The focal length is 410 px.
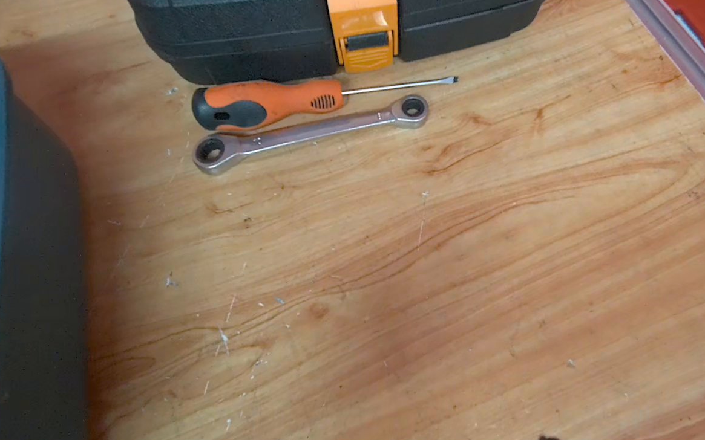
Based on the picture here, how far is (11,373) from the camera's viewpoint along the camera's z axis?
15.4 cm

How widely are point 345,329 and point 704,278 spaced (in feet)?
0.621

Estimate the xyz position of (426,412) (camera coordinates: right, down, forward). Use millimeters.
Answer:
(35, 84, 184)

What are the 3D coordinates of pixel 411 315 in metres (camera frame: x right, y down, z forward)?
(0.031, 0.045, 0.203)

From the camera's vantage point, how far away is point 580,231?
207mm

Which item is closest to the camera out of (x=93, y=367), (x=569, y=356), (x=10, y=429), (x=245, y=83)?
(x=10, y=429)

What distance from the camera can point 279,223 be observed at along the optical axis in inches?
9.24

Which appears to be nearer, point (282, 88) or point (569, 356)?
point (569, 356)

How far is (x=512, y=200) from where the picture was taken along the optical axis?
8.66 inches

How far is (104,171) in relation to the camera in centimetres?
26.5

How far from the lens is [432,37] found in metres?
0.244

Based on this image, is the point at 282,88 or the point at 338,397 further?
the point at 282,88

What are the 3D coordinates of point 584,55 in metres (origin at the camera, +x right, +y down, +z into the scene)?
(0.156, -0.103, 0.254)

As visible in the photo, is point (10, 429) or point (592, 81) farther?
point (592, 81)

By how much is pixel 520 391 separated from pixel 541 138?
5.44 inches

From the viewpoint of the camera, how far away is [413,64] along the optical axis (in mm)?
265

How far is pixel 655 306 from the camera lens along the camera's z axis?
18.5 cm

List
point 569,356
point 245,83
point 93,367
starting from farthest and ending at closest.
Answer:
1. point 245,83
2. point 93,367
3. point 569,356

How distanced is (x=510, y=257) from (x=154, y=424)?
0.188 meters

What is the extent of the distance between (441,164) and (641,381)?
0.147 metres

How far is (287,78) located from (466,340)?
0.582 ft

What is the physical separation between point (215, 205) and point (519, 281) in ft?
0.567

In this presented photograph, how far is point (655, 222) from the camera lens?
202mm
